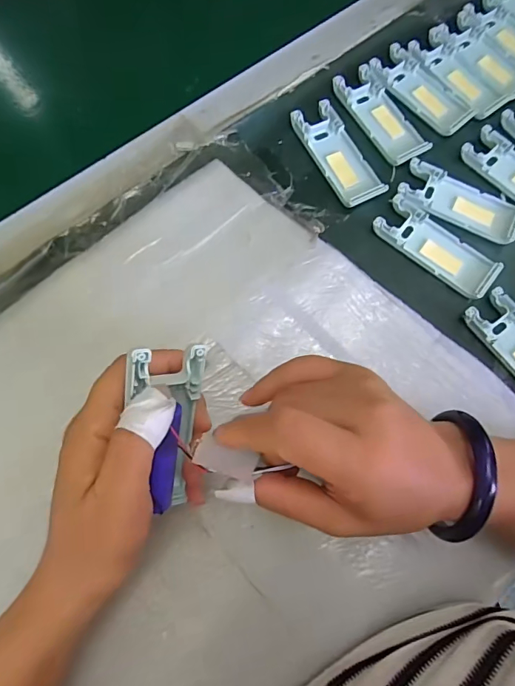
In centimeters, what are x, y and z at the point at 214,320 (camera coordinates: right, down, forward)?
(-3.3, -1.7, 33.2)

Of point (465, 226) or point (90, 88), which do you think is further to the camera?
point (90, 88)

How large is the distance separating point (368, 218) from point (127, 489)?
289 mm

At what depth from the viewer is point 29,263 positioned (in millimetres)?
338

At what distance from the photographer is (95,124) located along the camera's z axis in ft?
3.601

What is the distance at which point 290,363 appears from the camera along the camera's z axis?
0.240 meters

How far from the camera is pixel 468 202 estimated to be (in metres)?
0.380

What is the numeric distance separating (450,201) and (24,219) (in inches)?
14.01

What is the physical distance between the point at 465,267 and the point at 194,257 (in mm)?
221

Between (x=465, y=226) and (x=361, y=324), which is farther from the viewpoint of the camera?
(x=465, y=226)

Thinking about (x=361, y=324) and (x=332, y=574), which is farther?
(x=361, y=324)

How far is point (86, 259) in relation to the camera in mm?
342

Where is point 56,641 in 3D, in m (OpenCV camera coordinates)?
(-0.093, 0.138, 0.203)

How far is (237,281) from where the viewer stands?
340 mm

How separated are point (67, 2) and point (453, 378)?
1.127 meters

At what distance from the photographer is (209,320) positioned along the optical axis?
0.332 meters

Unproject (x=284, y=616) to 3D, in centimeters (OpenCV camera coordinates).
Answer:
(1.7, 17.1, 27.4)

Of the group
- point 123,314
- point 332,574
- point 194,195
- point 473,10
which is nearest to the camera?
point 332,574

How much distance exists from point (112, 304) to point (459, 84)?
382 millimetres

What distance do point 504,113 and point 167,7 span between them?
2.990 ft

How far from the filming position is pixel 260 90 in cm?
40.1

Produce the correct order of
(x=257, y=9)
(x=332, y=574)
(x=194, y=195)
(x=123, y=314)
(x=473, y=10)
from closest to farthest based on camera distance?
(x=332, y=574)
(x=123, y=314)
(x=194, y=195)
(x=473, y=10)
(x=257, y=9)

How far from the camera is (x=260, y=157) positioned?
0.387 m
